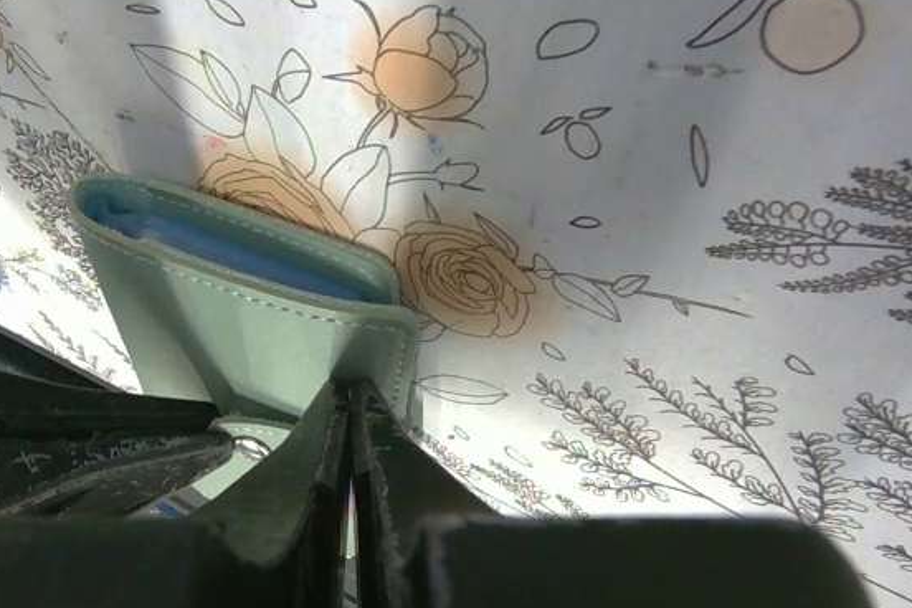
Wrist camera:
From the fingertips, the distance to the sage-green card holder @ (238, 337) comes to 2.6 cm.
